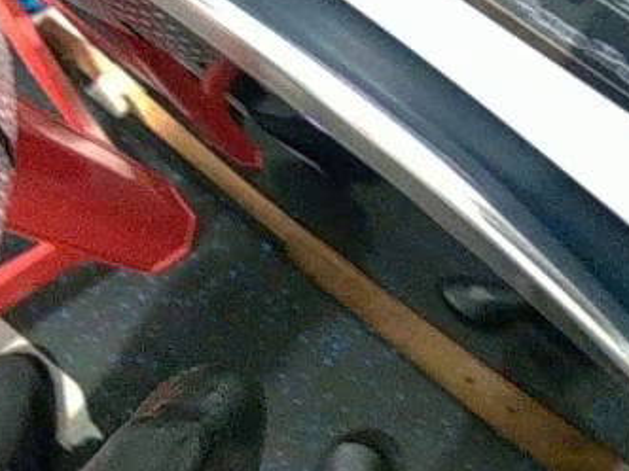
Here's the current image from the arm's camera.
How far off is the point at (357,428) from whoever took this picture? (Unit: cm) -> I'd say 63.1 cm.
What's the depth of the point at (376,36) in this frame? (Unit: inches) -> The point at (376,36) sits about 6.4 in away.
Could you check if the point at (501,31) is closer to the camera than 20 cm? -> yes
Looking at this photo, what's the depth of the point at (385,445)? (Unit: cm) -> I'd say 62.5 cm.
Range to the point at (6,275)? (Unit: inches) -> Its depth is about 22.7 in.
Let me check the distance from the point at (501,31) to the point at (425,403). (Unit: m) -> That's roughly 0.525 m.
